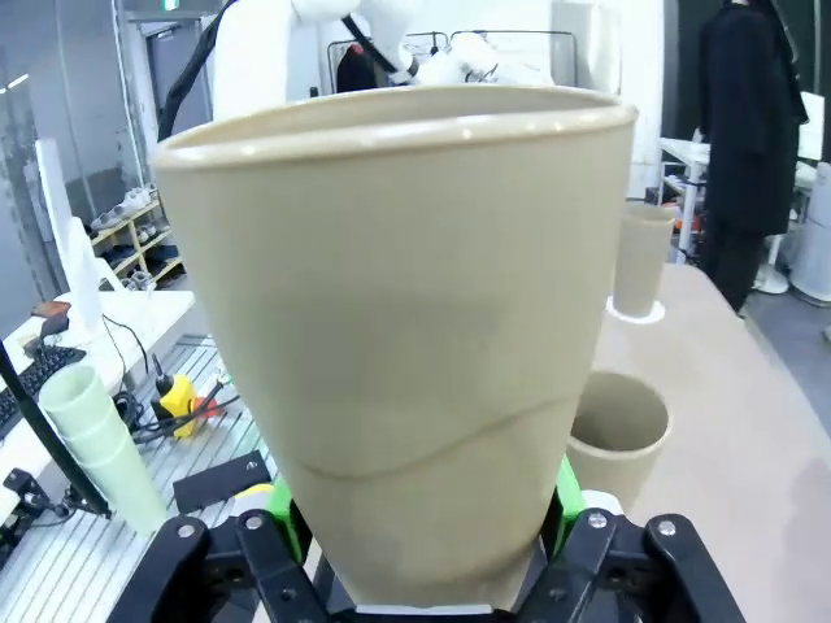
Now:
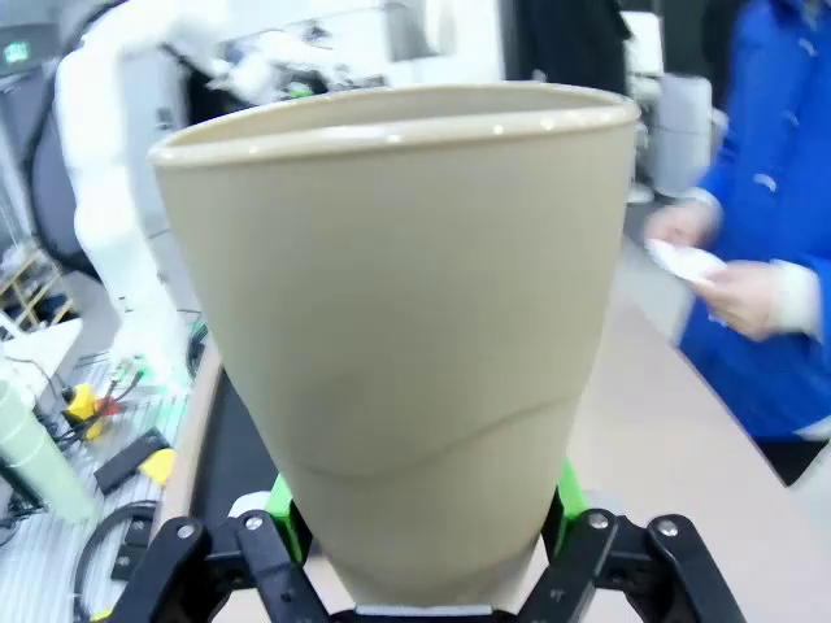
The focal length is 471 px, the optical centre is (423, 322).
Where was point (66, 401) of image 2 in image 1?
[159, 392]
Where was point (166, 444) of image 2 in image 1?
[267, 476]
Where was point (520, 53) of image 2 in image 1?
[682, 109]
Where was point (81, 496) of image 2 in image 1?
[152, 504]
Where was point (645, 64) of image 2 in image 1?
[808, 148]
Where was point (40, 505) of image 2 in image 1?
[108, 510]
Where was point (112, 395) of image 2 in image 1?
[215, 398]
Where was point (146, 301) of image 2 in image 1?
hidden
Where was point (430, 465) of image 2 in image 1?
moved
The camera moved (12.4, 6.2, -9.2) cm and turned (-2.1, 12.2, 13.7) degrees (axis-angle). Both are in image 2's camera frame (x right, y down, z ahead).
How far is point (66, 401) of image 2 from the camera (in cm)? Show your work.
Same point in image 1: (159, 392)
Lens distortion: too large to triangulate
Depth by eye: about 69.4 cm
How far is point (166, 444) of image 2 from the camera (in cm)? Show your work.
Same point in image 1: (267, 476)
Lens distortion: too large to triangulate
Depth by eye: about 67.7 cm
